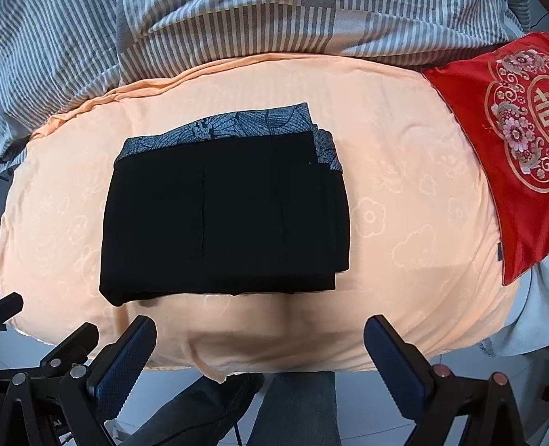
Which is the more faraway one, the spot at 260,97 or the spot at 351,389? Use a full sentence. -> Of the spot at 260,97 and the spot at 351,389, the more remote from the camera is the spot at 351,389.
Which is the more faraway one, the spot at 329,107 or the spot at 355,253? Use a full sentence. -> Of the spot at 329,107 and the spot at 355,253, the more remote from the camera is the spot at 329,107.
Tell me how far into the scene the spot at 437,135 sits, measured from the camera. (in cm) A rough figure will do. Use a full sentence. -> The camera sees the spot at 437,135 at a depth of 25 centimetres.
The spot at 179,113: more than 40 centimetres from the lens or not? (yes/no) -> No
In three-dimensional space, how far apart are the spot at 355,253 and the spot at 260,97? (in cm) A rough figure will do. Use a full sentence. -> In the real scene, the spot at 355,253 and the spot at 260,97 are separated by 21 centimetres, point to point.
